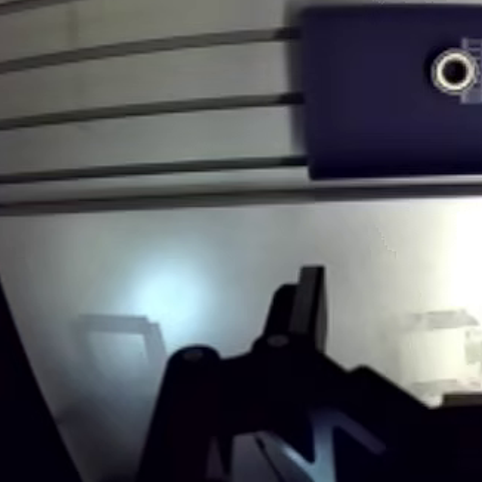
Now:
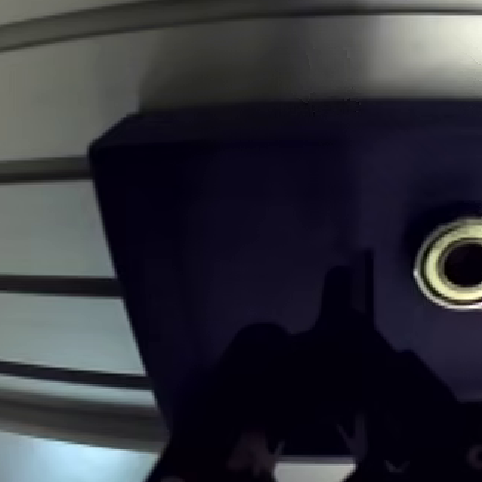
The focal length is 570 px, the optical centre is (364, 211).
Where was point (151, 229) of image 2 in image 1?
[313, 57]
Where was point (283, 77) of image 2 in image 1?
out of view
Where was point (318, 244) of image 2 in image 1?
[387, 68]
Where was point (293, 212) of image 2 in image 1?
[376, 53]
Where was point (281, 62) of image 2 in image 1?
out of view
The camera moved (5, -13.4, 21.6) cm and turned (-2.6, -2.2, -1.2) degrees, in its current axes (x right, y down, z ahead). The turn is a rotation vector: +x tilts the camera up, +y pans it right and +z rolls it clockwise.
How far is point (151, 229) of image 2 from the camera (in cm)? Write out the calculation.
Same point in image 1: (313, 57)
Lens distortion: too large to triangulate
Depth ~ 17.4 cm
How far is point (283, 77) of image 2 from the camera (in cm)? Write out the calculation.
Same point in image 1: out of view, so can't triangulate
Depth ~ 16.9 cm
